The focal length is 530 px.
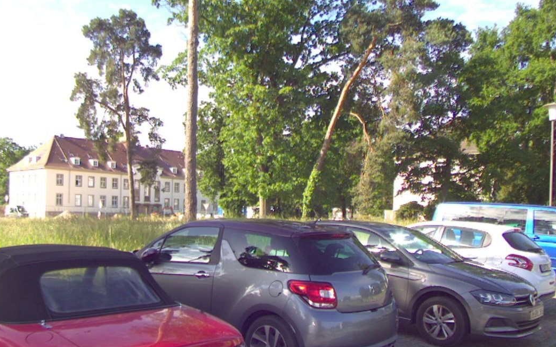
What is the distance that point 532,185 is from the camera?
62.6m

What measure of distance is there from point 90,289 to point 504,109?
2085 inches

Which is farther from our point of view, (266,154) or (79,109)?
(79,109)

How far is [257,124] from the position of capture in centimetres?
4587

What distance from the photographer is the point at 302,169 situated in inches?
1791

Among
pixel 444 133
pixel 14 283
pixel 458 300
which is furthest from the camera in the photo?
pixel 444 133

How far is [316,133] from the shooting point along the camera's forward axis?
4493 centimetres

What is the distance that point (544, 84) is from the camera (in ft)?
205

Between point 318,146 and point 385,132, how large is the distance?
23.4ft

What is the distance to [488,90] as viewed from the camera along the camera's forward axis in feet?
205

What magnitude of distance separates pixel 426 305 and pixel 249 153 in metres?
39.2

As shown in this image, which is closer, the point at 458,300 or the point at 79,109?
the point at 458,300

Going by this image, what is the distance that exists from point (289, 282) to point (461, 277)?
2947 millimetres

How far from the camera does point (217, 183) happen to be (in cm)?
7273

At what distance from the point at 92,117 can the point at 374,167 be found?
29077mm

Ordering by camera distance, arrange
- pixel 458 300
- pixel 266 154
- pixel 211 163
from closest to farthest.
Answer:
pixel 458 300 → pixel 266 154 → pixel 211 163

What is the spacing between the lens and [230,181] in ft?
235

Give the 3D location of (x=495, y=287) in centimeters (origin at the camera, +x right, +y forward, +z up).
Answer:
(256, 667, -132)

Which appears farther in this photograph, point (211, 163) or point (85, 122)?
point (211, 163)

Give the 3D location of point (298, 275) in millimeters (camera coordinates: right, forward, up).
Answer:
(178, 4818, -897)

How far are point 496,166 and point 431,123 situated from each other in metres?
7.10

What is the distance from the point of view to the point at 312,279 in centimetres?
470

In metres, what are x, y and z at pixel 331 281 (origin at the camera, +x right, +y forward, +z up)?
(0.47, 4.81, -0.93)
